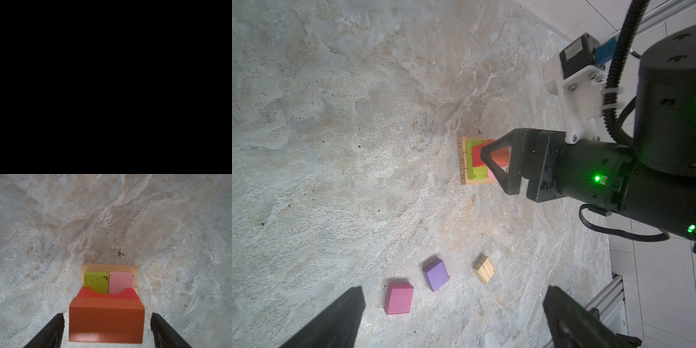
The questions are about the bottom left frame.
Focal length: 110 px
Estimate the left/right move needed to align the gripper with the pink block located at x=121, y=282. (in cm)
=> 1.8 cm to the right
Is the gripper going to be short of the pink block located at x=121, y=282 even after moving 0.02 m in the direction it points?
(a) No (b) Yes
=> b
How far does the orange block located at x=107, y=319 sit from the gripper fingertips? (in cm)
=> 0.7 cm
